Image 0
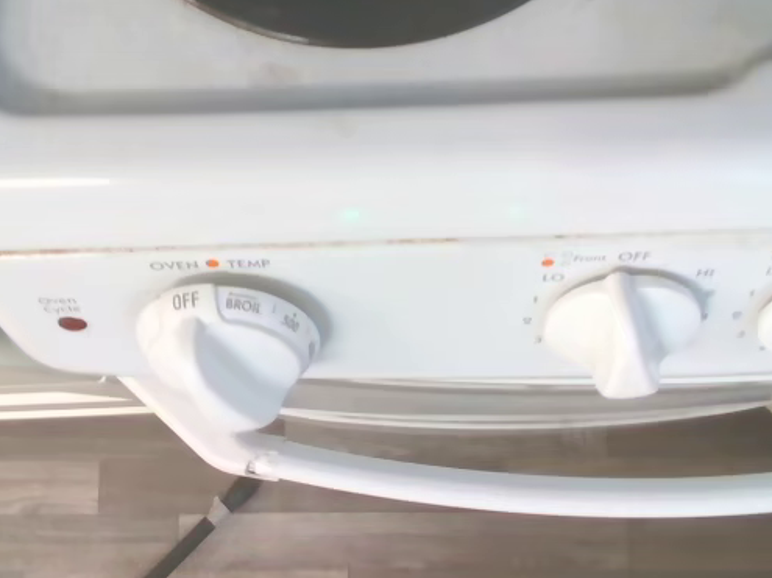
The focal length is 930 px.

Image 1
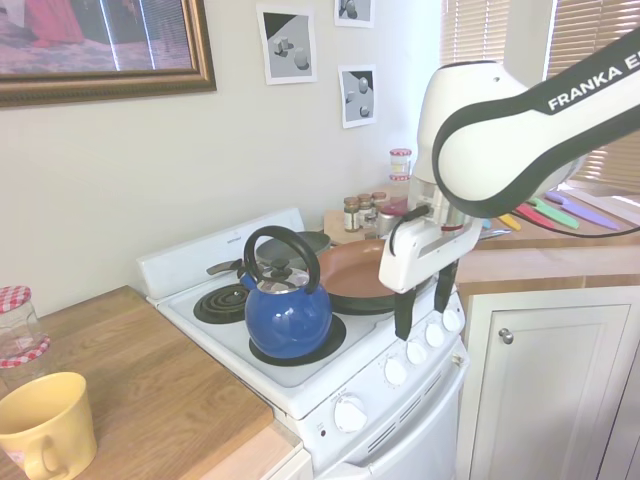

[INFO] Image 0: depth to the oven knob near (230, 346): 0.29 m
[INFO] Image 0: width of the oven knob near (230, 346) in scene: 0.05 m
